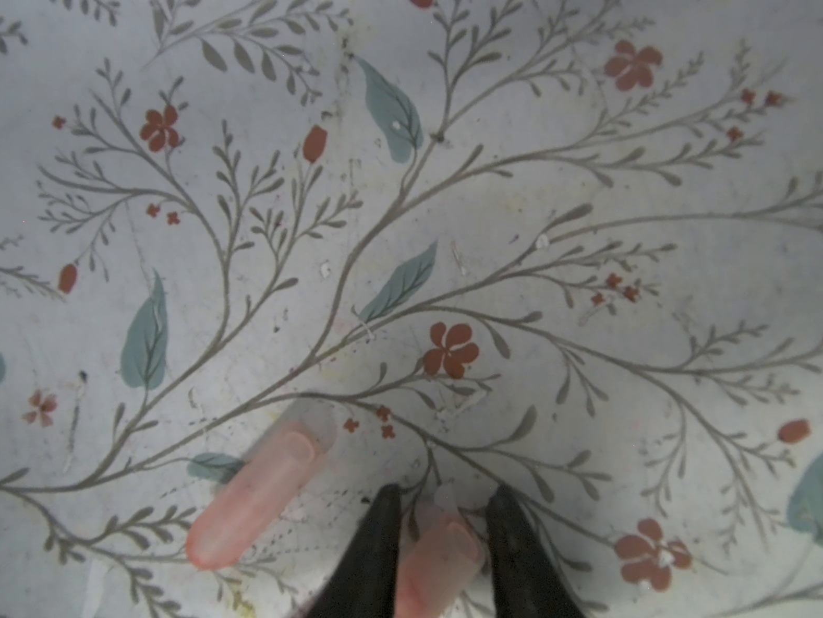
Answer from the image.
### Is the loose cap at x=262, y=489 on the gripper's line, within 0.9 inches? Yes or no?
no

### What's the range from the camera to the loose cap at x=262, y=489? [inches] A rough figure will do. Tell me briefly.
The range from the camera to the loose cap at x=262, y=489 is 4 inches.

